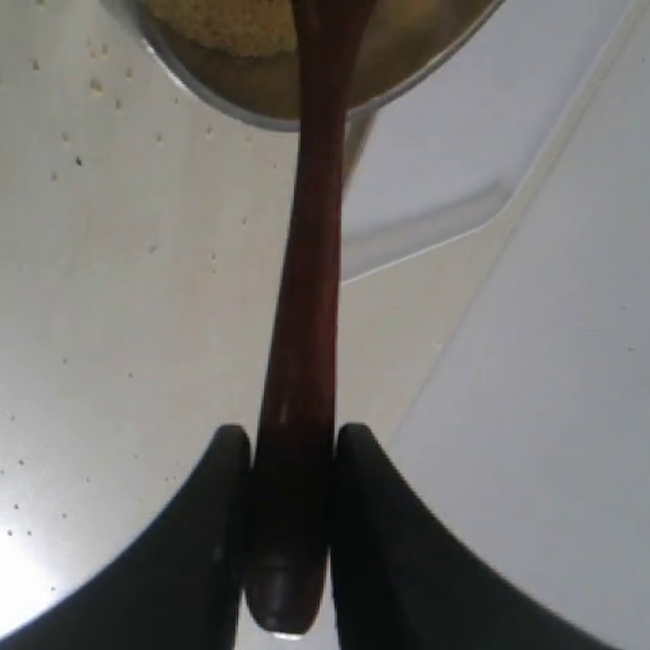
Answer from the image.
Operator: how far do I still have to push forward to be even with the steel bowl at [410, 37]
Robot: 8.6 cm
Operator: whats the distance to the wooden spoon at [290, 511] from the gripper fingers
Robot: 1.7 cm
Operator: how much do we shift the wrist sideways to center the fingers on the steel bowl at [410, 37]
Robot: Right by 3.2 cm
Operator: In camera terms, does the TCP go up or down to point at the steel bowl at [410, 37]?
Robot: Up
